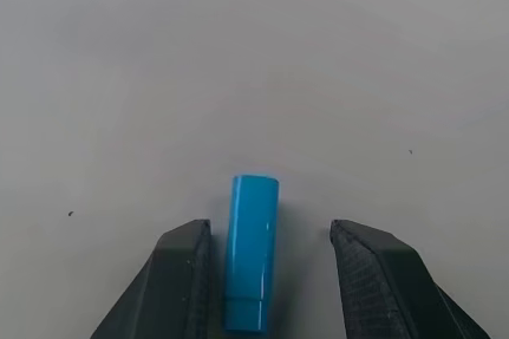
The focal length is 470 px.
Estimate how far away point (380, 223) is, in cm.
10.2
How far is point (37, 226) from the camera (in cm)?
10.2
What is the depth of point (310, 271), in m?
0.098
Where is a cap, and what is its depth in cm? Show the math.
Position in the image: (250, 255)
Edge pixels: (243, 335), (256, 175)
Size in pixels = sqrt((256 - 243)**2 + (335 - 175)**2) = 161 px
True size ~ 3.1 cm
Depth = focal length * true size / size in pixels = 470 * 3.1 / 161 = 9.0 cm
